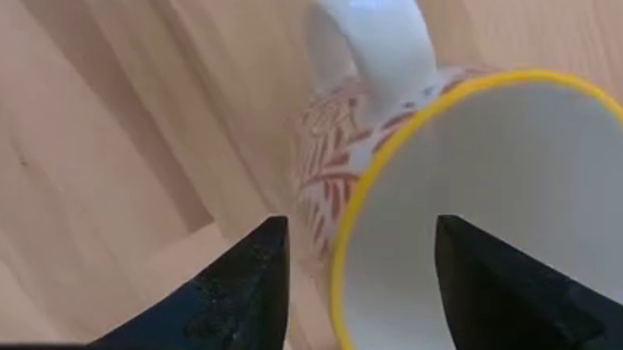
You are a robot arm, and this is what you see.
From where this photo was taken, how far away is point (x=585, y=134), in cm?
12.0 cm.
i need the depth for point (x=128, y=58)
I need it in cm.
About 23.0 cm from the camera.
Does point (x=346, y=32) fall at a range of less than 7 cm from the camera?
nope
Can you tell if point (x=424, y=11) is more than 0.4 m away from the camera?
nope
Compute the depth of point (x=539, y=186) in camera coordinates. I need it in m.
Looks like 0.131 m.
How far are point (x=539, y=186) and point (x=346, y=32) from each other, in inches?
That's roughly 2.5 in.
